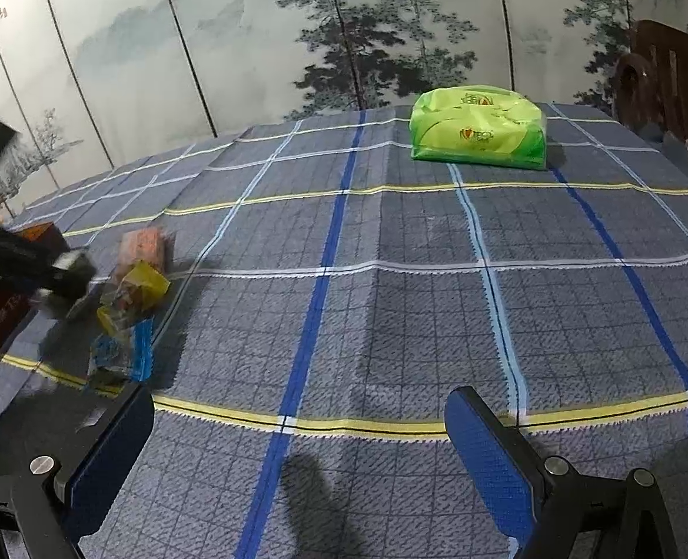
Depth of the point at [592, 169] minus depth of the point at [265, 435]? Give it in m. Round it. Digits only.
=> 0.14
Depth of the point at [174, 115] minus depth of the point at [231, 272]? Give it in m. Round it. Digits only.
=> 0.80
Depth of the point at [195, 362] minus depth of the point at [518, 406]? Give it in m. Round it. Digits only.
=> 0.05
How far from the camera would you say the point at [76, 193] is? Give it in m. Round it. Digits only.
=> 0.58
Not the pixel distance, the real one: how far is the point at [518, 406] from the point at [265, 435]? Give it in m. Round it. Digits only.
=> 0.11
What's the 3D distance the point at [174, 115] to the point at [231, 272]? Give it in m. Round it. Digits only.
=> 1.09
